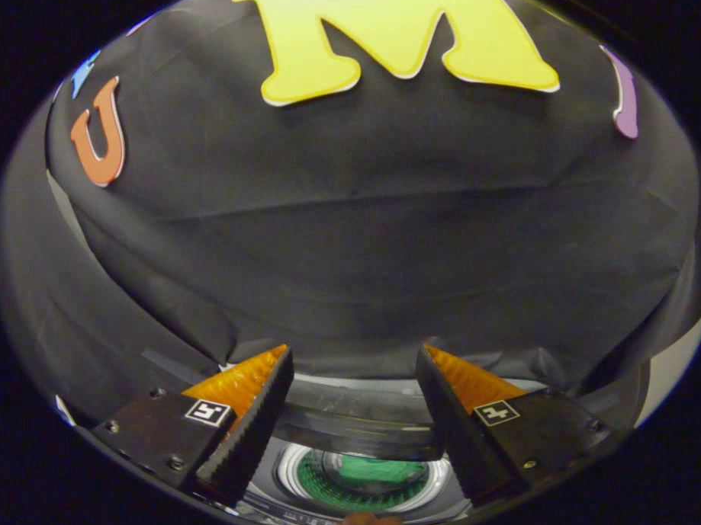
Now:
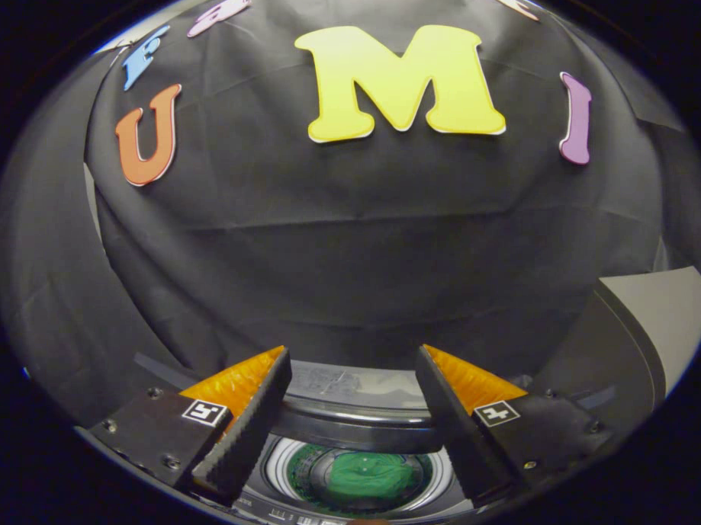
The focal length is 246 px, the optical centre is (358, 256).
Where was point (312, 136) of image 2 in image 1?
[268, 99]
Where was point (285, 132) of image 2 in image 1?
[236, 100]
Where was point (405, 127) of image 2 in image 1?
[410, 73]
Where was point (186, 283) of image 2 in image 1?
[180, 273]
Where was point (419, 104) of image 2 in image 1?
[429, 43]
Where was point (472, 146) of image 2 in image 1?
[513, 104]
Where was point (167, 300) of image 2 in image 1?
[167, 289]
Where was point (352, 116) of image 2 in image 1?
[325, 64]
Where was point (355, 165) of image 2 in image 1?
[340, 129]
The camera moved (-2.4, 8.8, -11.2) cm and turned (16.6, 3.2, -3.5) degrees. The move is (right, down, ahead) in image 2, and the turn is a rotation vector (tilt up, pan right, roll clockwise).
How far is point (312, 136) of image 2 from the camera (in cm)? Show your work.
Same point in image 1: (268, 99)
Lens distortion: too large to triangulate
Depth by eye ~ 38.0 cm
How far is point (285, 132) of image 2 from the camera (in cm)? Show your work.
Same point in image 1: (236, 100)
Lens distortion: too large to triangulate
Depth by eye ~ 38.2 cm
